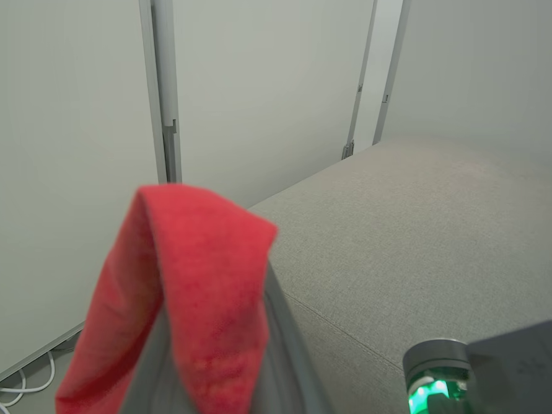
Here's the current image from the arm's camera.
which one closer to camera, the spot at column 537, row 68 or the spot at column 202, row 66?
the spot at column 202, row 66
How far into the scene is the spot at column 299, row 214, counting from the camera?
619 mm
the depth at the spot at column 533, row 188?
833 mm
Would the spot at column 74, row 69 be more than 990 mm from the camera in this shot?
no
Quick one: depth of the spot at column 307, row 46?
1023 mm
